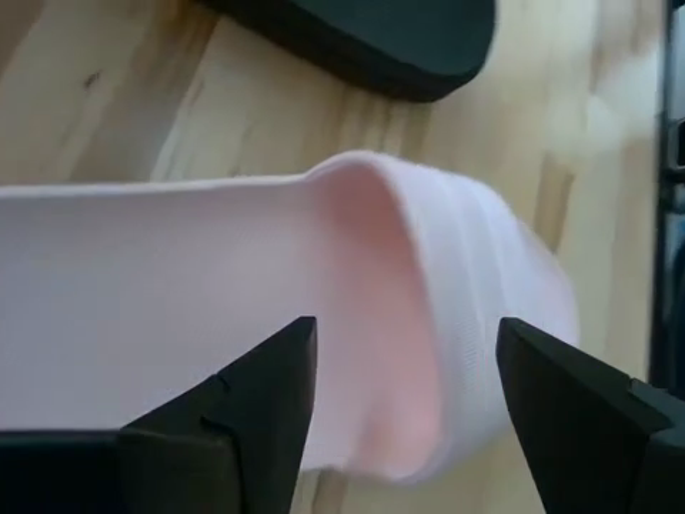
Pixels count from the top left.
If the gripper were to line up with the pale pink slide, would it shift left or right? Left.
